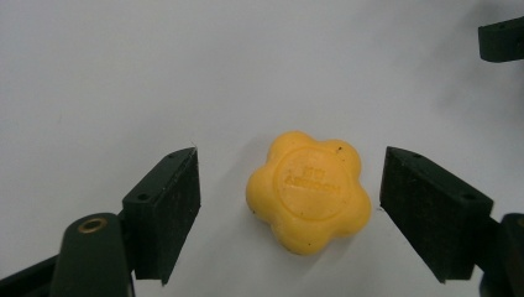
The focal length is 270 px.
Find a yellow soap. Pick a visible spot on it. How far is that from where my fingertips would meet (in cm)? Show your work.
Where the fingertips would meet: at (284, 166), depth ≈ 11.4 cm
Yellow soap: at (310, 199), depth ≈ 12.7 cm
Forward = object depth - fingertip depth = 12.7 - 11.4 = 1.3 cm
Right of the fingertips ≈ 1.3 cm
Down from the fingertips ≈ 1.7 cm
Straight-line distance = √(forward² + right² + down²) = √(1.3² + 1.3² + 1.7²) = 2.5 cm
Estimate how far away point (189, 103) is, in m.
0.191
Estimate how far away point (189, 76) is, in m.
0.200
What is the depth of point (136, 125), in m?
0.183
